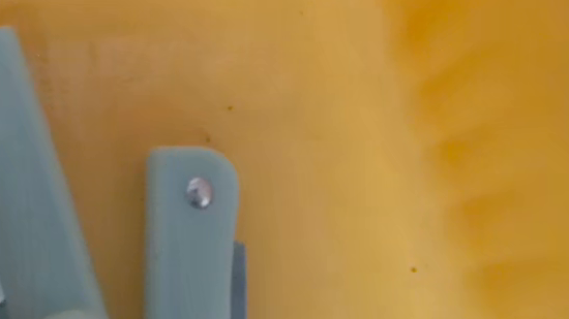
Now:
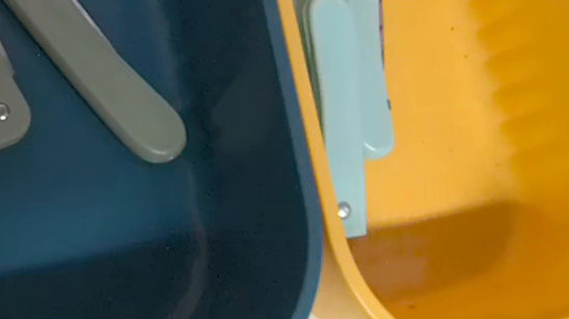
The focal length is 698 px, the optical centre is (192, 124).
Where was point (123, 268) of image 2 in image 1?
out of view
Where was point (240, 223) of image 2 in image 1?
out of view
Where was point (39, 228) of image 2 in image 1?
out of view
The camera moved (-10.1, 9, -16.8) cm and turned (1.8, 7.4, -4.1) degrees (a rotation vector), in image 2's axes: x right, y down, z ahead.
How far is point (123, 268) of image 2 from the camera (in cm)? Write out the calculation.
Same point in image 1: out of view, so can't triangulate
Depth ≈ 25.6 cm
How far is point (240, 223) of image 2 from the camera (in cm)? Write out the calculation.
Same point in image 1: out of view, so can't triangulate
Depth ≈ 25.3 cm
